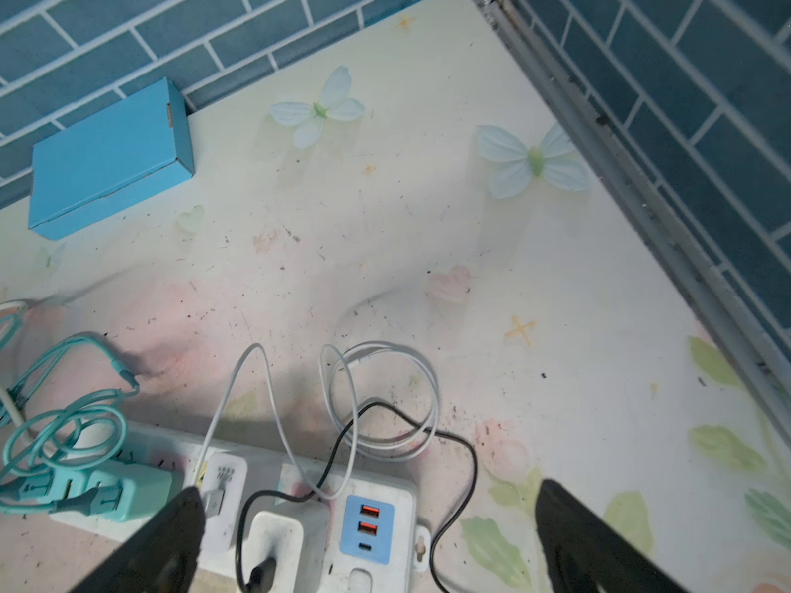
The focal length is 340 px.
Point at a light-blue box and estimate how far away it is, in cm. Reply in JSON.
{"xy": [119, 157], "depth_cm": 39.8}
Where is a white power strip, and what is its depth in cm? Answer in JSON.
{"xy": [166, 449], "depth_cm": 26.5}
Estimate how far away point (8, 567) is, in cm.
30.5
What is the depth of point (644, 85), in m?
0.307
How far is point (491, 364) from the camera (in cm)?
27.3
